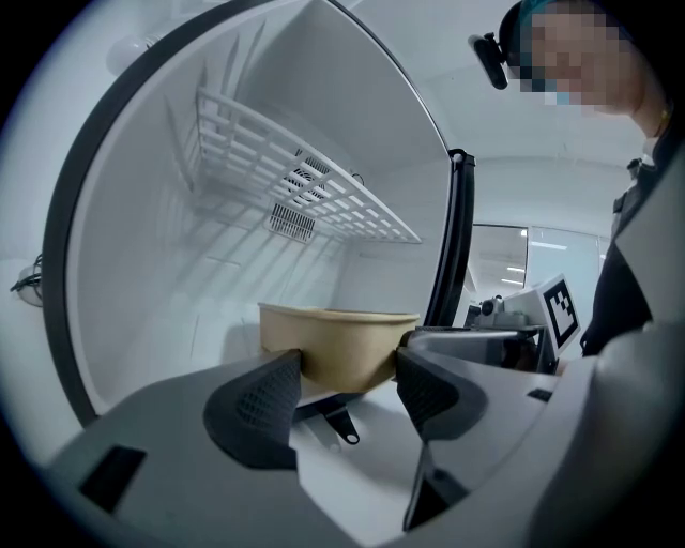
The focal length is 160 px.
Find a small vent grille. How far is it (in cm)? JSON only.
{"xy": [284, 222], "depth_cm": 28.8}
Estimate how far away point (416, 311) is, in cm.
27.6
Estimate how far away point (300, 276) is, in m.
0.327
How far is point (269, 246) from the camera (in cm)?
27.6
